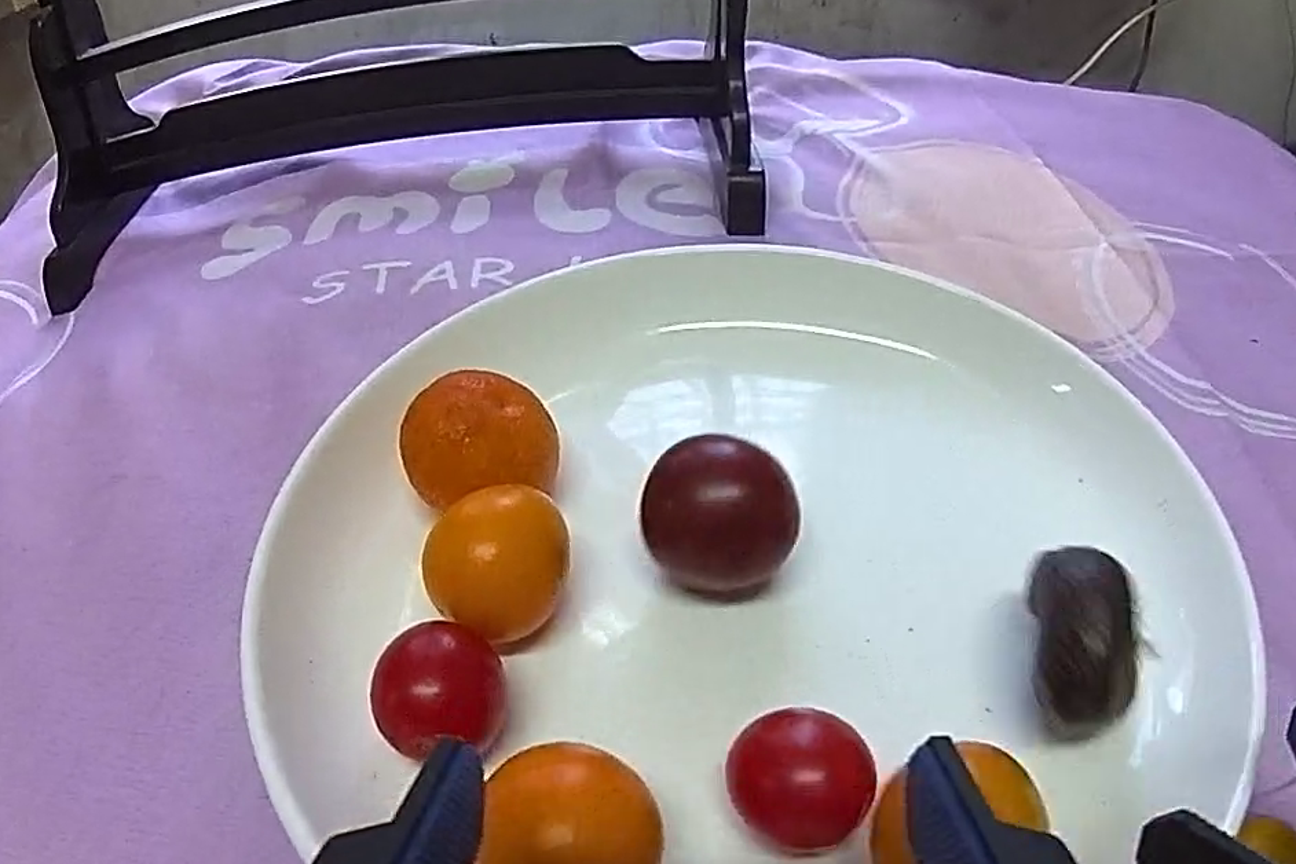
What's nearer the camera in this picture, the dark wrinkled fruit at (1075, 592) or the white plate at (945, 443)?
Pretty sure it's the dark wrinkled fruit.
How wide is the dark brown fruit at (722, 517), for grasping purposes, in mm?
It measures about 38 millimeters.
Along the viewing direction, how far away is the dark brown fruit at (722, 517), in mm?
Approximately 195 millimeters.
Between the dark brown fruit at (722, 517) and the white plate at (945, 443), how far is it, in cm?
9.7 centimeters
